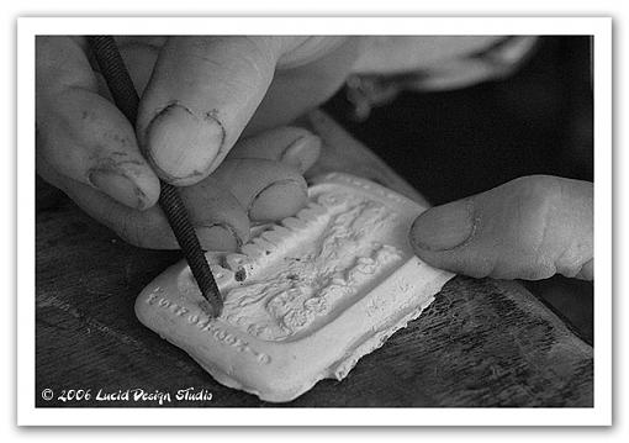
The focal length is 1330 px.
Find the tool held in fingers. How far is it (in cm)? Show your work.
Position in the image: (169, 191)
Edges: (98, 36), (218, 315)
Apparent span = √((218 - 98)² + (315 - 36)²) = 304 px
Physical span ≈ 6.3 cm
Depth = focal length × physical span / apparent span = 1330 × 6.3 / 304 = 27.6 cm
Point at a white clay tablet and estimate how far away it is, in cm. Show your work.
Position in the image: (301, 293)
Edges: (180, 347), (422, 209)
Apparent span = √((422 - 180)² + (347 - 209)²) = 279 px
Physical span ≈ 6.0 cm
Depth = focal length × physical span / apparent span = 1330 × 6.0 / 279 = 28.6 cm
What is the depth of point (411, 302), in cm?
28.6
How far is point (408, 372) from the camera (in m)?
0.28
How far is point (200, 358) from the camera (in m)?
0.28
